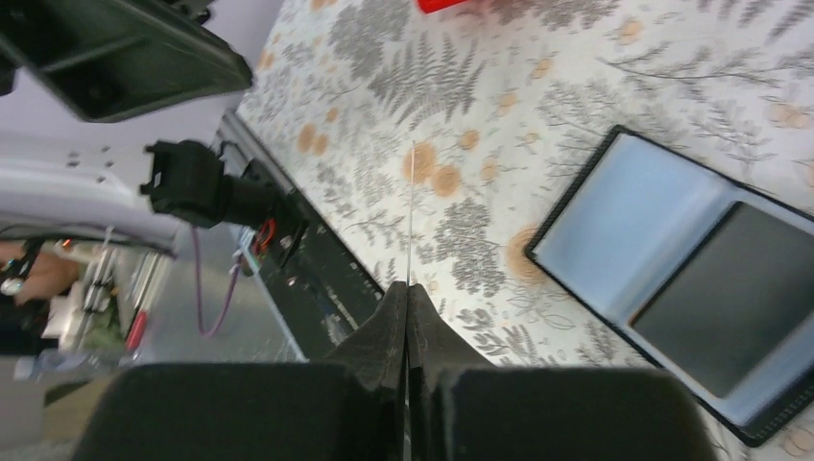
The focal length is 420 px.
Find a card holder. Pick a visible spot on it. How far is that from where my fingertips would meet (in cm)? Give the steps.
Where the fingertips would meet: pixel (408, 286), depth ≈ 14.9 cm
Card holder: pixel (680, 252), depth ≈ 22.1 cm
Forward = object depth - fingertip depth = 22.1 - 14.9 = 7.2 cm
Right of the fingertips ≈ 14.5 cm
Down from the fingertips ≈ -0.9 cm
Total distance = √(forward² + right² + down²) = √(7.2² + 14.5² + (-0.9)²) = 16.2 cm
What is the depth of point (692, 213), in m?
0.220
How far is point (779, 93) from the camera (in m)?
0.213
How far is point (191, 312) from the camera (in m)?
0.694
